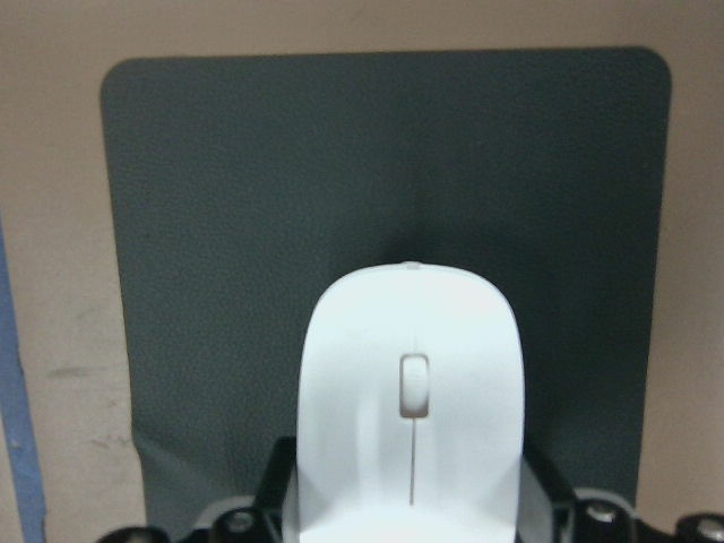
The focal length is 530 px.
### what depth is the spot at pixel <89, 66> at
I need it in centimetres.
~15.2 cm

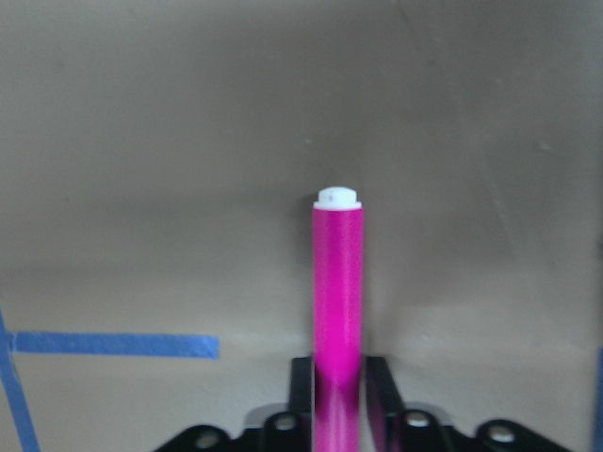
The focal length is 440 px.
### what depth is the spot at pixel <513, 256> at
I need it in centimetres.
~13.9 cm

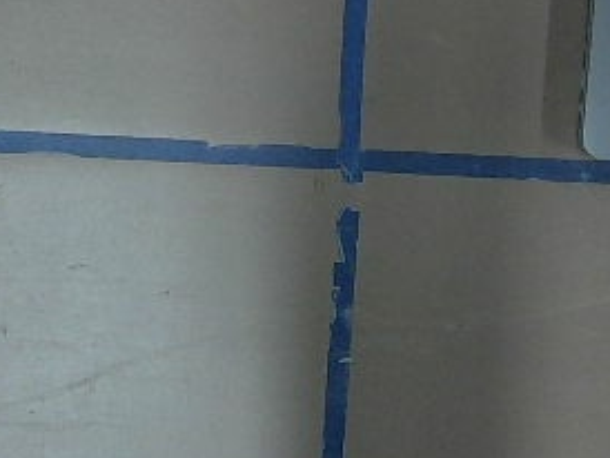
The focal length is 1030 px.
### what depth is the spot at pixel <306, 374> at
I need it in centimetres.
~48.0 cm

